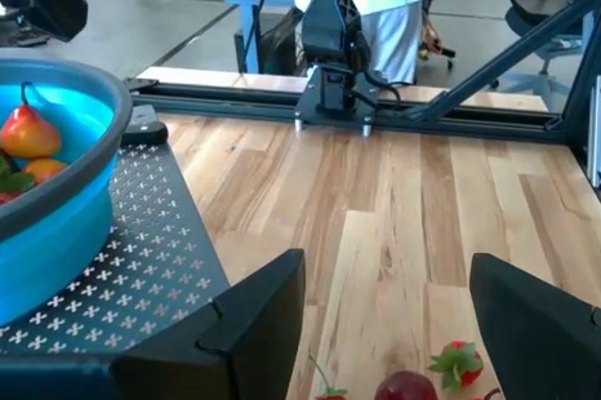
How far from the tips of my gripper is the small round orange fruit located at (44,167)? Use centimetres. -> approx 26.0 cm
